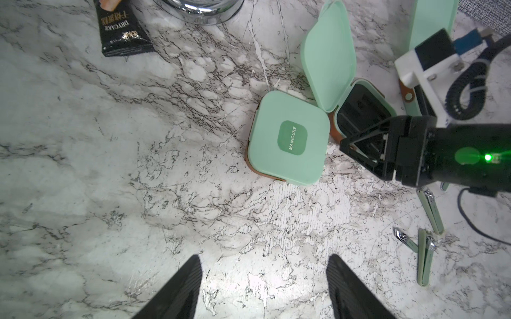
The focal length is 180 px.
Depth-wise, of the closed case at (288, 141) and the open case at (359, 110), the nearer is the closed case.
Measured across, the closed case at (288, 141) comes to 10cm.
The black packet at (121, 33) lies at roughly 20cm from the camera.
